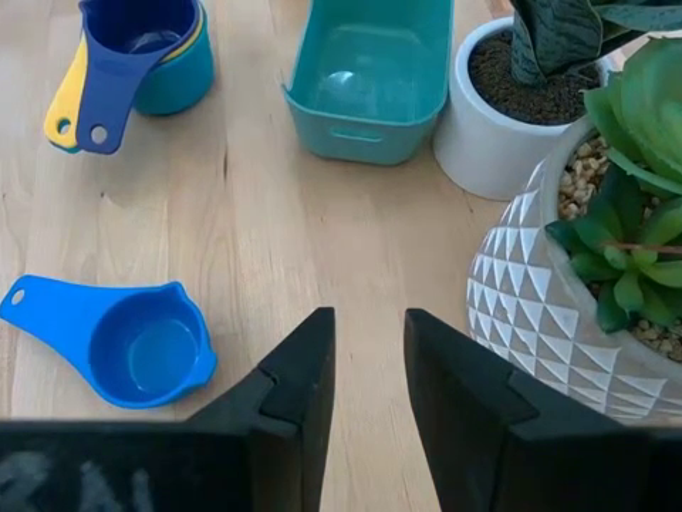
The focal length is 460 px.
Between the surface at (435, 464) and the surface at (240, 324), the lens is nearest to the surface at (435, 464).
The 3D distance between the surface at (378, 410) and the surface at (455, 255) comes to 0.112 m.
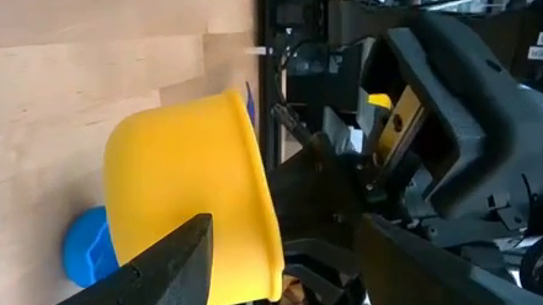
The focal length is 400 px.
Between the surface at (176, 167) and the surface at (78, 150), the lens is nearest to the surface at (176, 167).
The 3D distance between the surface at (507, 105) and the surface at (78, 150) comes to 0.266 m.
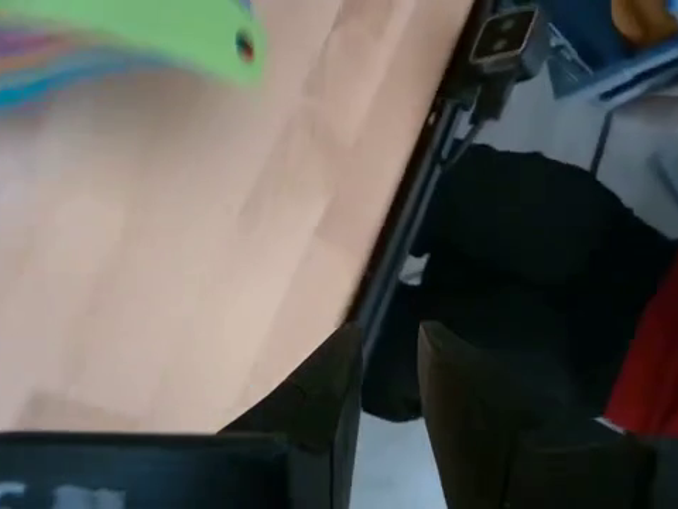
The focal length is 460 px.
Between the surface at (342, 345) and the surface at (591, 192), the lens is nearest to the surface at (342, 345).
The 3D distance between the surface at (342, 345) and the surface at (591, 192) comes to 0.647 m.
